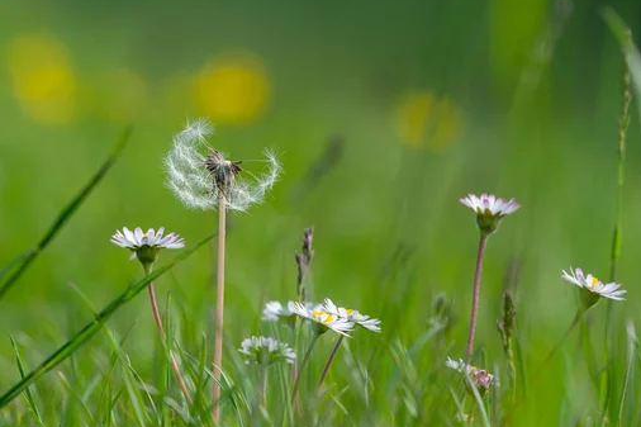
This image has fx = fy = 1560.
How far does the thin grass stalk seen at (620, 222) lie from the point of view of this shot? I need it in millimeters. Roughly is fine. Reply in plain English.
The thin grass stalk seen at (620, 222) has a depth from the camera of 577 mm.

